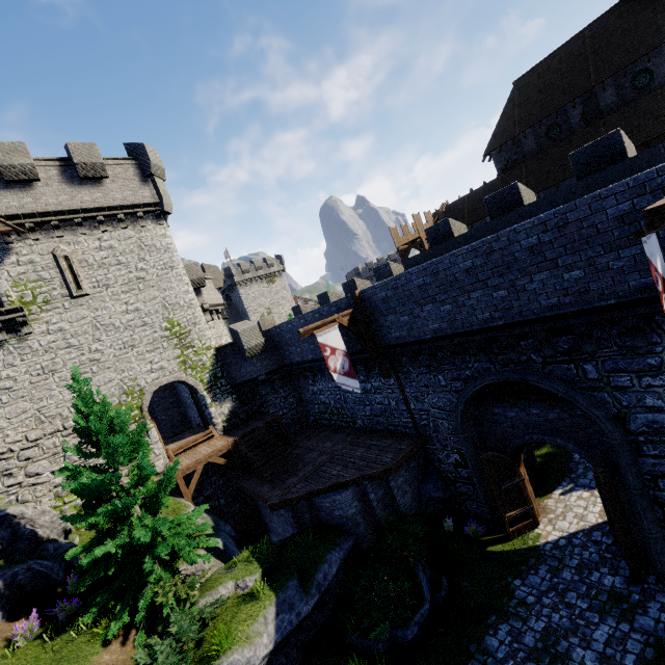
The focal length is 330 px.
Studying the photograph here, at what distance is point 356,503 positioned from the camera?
13.4 metres

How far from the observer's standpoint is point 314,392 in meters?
20.9

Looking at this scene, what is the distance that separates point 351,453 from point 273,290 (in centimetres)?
4798

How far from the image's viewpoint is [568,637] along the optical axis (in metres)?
8.87

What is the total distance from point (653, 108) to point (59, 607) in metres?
41.5

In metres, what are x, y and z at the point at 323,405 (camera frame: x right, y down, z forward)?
(-0.55, 4.53, 20.56)

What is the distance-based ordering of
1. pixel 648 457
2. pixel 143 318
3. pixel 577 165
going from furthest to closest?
pixel 143 318 > pixel 577 165 > pixel 648 457

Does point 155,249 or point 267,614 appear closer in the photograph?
point 267,614

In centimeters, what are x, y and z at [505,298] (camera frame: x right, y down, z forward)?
(507, -99, 974)

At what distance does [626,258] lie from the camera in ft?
24.5

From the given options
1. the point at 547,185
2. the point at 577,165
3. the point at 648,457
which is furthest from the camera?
the point at 547,185

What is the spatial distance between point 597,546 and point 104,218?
26.6 meters

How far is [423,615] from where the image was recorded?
10.2 metres

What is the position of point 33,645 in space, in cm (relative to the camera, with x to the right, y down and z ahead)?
(-821, 861, 914)

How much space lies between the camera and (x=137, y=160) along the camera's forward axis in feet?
64.2

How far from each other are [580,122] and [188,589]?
40.3 metres

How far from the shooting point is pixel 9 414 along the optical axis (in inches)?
594

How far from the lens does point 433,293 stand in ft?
37.8

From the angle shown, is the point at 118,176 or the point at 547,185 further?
the point at 547,185

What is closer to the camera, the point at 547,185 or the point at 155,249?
the point at 155,249

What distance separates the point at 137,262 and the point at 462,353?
18054mm

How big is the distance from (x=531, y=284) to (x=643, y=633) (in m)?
9.32

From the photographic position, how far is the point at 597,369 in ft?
29.5
